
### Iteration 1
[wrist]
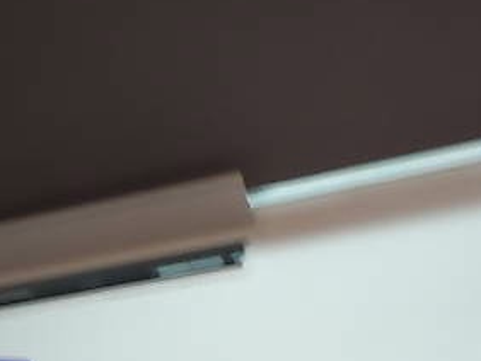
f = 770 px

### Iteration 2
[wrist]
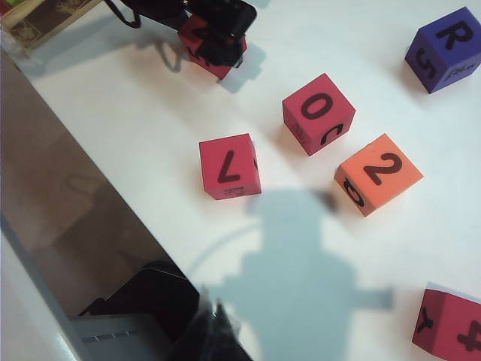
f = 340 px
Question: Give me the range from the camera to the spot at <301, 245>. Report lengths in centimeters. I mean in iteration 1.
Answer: 70.7 cm.

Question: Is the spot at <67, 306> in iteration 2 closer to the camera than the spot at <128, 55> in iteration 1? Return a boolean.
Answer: False

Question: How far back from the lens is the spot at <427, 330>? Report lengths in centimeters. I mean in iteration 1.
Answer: 52.3 cm.

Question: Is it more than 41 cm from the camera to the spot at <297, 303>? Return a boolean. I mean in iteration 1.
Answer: True

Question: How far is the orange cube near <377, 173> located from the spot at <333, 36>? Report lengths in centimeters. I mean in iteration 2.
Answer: 18.8 cm.

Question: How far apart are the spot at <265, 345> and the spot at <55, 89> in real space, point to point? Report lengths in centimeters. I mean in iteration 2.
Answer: 39.5 cm.

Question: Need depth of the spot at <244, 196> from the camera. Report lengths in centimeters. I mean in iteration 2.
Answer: 36.7 cm.

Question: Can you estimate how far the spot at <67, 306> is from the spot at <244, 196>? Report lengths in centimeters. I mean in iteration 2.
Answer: 105.0 cm.

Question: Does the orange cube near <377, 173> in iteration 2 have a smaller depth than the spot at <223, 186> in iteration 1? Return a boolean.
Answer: True

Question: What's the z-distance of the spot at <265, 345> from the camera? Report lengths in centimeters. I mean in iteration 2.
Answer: 32.7 cm.

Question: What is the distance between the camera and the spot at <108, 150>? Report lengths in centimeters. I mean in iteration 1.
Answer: 80.2 cm.

